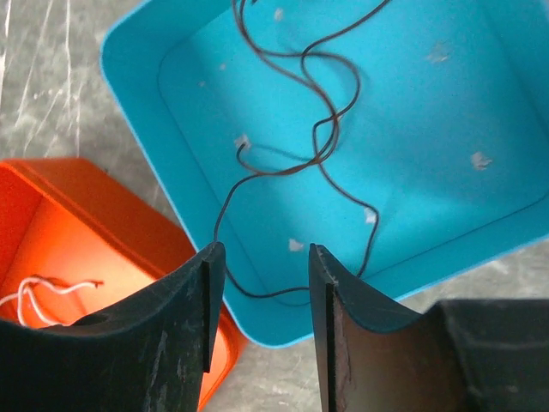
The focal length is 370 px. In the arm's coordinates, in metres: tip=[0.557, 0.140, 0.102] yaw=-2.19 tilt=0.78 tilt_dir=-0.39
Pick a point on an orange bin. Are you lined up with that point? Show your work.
Orange bin: pixel (22, 223)
Going straight down, the gripper lands at: (303, 218)
Offset right in the image ≈ -0.206 m
Offset up in the image ≈ -0.009 m
Image right, in the arm's axes = (cos(yaw), sin(yaw)) = (cos(-2.19), sin(-2.19)) = (-0.580, -0.814)
Image up, in the arm's axes = (-sin(yaw), cos(yaw)) = (0.814, -0.580)
Move = offset right × image right + offset up × image up = -0.206 × (-0.580, -0.814) + (-0.009) × (0.814, -0.580) = (0.112, 0.173) m
Target = tip + move = (0.557, 0.140) + (0.112, 0.173) = (0.669, 0.313) m
Distance to move = √(0.112² + 0.173²) = 0.206 m
Lined up (within 0.02 m)? 0.206 ≥ 0.02, so no
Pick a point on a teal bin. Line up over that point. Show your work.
Teal bin: pixel (443, 129)
Going straight down, the gripper lands at: (303, 218)
Offset right in the image ≈ 0.080 m
Offset up in the image ≈ 0.053 m
Image right, in the arm's axes = (cos(yaw), sin(yaw)) = (cos(-2.19), sin(-2.19)) = (-0.580, -0.814)
Image up, in the arm's axes = (-sin(yaw), cos(yaw)) = (0.814, -0.580)
Move = offset right × image right + offset up × image up = 0.080 × (-0.580, -0.814) + 0.053 × (0.814, -0.580) = (-0.003, -0.096) m
Target = tip + move = (0.557, 0.140) + (-0.003, -0.096) = (0.554, 0.044) m
Distance to move = √((-0.003)² + (-0.096)²) = 0.096 m
Lined up before moving (within 0.02 m)? 0.096 ≥ 0.02, so no
